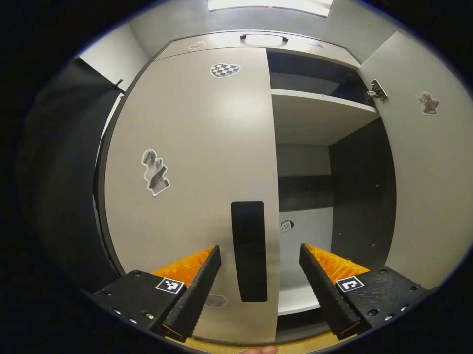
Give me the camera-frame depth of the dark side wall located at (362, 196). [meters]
That's 0.288 meters.
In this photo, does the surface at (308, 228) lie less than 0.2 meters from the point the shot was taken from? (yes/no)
No.
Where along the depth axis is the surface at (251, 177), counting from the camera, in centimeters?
Roughly 16.7 centimeters.
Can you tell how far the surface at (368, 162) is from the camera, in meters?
0.262 meters, roughly.
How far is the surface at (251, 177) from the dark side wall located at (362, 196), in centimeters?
I'd say 31.5 centimeters.
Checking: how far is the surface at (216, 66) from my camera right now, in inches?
It's 7.8 inches away.
